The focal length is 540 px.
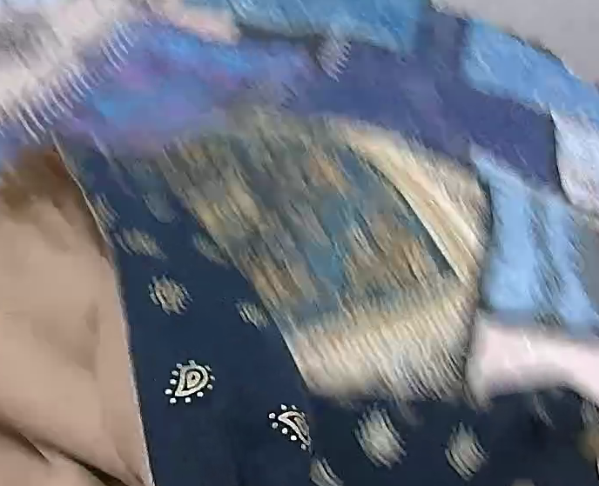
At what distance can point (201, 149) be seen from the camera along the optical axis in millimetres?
280

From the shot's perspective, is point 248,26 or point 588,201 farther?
point 248,26

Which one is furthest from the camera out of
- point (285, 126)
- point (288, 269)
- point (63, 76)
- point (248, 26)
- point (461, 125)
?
point (248, 26)

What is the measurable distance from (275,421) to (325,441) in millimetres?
56

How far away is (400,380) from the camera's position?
20.1 centimetres

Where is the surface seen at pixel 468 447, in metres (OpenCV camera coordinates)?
(0.059, 0.066, 0.166)

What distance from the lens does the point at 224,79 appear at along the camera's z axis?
47.0 cm

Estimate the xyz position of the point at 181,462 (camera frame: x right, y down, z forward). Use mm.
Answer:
(-24, 44, 99)

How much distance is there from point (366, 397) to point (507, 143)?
0.251m

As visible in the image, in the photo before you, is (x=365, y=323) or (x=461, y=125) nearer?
(x=365, y=323)

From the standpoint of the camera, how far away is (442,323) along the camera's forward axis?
0.220m

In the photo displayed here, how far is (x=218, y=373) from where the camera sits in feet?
0.399

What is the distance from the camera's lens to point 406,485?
0.158 metres

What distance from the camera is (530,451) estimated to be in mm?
162

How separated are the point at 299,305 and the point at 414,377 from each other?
5.5cm

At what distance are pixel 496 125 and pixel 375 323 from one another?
238mm

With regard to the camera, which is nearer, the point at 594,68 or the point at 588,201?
the point at 588,201

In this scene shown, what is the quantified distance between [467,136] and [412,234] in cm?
13.8

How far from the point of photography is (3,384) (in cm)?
15.7

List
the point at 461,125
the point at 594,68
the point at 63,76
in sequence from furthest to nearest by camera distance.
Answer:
the point at 594,68 → the point at 63,76 → the point at 461,125

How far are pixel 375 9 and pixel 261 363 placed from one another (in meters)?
0.513

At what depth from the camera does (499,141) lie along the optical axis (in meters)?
0.361

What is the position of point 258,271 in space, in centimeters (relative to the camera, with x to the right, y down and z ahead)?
(-1.8, 1.2, 23.2)
